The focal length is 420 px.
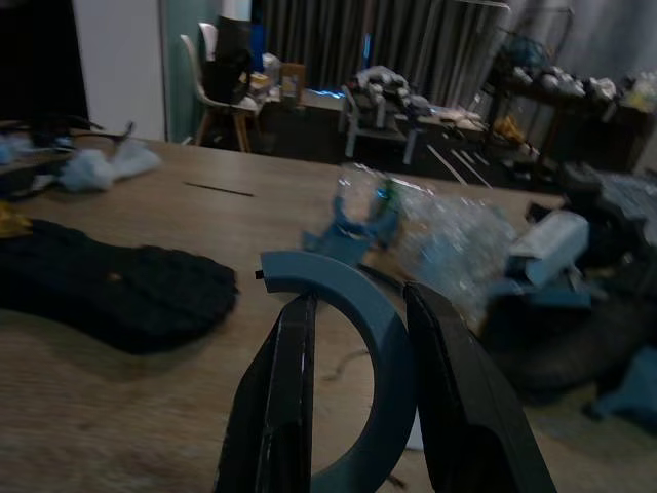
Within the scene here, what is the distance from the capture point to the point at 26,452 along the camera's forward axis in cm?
19.8

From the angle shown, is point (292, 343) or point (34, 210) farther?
point (34, 210)

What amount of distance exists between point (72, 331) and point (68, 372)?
0.037m

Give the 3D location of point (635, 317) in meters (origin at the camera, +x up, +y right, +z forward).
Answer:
(-0.053, 0.208, 0.283)

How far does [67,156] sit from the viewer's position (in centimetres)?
47.7

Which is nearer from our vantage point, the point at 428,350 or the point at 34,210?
the point at 428,350

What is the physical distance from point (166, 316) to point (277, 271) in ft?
0.623

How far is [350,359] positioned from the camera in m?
0.282

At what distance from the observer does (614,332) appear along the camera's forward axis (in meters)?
0.279

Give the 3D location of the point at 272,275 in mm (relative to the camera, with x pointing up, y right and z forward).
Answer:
(-10, -16, 113)

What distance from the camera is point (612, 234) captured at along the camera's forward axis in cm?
32.2

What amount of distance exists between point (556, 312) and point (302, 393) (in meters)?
0.280

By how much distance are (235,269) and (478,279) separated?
0.204 metres

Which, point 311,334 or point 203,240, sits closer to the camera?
point 311,334

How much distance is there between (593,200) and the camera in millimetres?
328

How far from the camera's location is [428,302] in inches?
3.68

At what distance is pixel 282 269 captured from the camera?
0.111 meters
